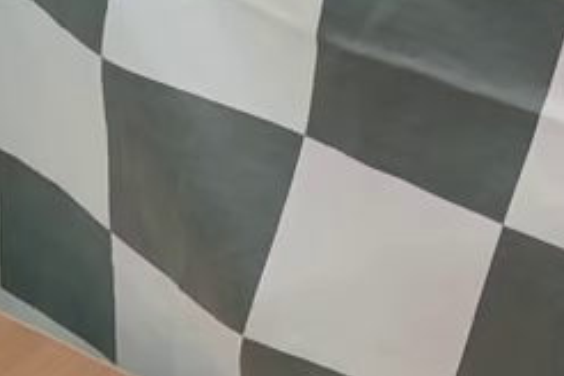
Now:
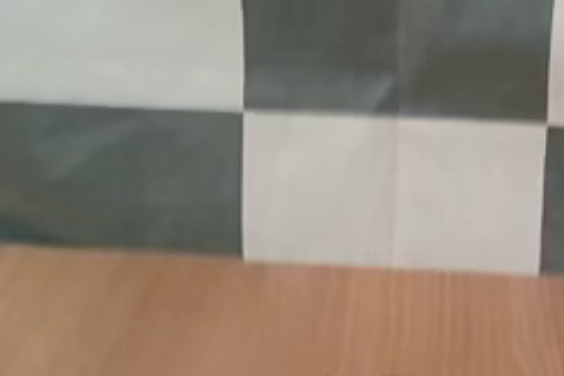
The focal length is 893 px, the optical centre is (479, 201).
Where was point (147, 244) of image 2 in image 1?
out of view
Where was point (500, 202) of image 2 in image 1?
out of view
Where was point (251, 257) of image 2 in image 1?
out of view
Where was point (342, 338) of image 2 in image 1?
out of view
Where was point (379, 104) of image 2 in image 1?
out of view
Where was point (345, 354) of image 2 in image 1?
out of view
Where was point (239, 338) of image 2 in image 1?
out of view
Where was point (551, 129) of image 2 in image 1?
out of view
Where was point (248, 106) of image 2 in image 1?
out of view
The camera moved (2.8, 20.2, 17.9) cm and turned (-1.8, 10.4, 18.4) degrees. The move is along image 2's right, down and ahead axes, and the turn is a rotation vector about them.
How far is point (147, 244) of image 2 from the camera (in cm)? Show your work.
In image 1: out of view, so can't triangulate
Estimated depth ≈ 47.3 cm
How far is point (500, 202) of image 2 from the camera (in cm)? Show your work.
In image 1: out of view, so can't triangulate
Estimated depth ≈ 46.7 cm
